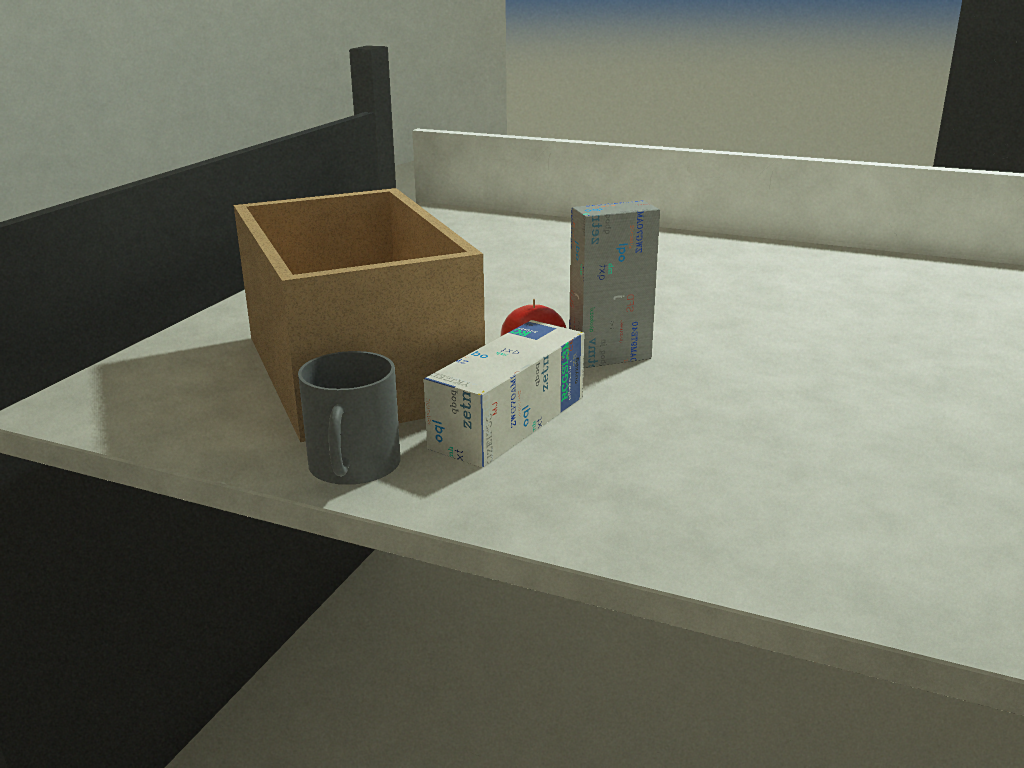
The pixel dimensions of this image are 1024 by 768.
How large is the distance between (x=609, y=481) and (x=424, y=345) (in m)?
0.24

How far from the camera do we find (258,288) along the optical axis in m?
1.07

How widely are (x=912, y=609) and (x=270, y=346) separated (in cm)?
68.6

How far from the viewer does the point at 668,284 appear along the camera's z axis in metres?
1.39

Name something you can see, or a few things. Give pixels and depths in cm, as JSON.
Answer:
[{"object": "mug", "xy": [350, 416], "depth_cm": 86.4}]

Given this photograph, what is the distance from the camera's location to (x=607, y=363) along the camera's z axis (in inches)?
44.59

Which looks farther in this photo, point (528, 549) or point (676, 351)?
point (676, 351)

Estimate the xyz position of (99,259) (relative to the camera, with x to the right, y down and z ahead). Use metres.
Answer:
(-0.538, -0.162, 1.264)

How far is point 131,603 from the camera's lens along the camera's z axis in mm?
1425

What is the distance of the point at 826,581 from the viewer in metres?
0.76

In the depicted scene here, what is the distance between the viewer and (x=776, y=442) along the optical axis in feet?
3.15

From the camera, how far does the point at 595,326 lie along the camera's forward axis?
3.633ft

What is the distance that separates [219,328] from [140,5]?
3421 mm

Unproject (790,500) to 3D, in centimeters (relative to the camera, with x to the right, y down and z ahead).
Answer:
(24.8, 10.4, 86.2)

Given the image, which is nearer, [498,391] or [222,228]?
[498,391]

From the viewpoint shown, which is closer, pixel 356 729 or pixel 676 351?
pixel 676 351

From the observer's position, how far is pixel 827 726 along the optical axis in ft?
5.34

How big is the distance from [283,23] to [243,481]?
14.119 ft
